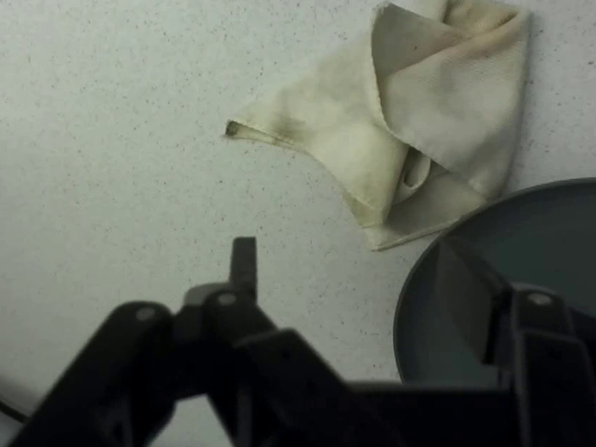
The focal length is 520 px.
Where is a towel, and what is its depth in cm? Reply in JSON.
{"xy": [403, 111], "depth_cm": 36.1}
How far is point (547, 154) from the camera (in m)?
0.342
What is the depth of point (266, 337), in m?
0.101
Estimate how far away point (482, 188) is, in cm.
36.3
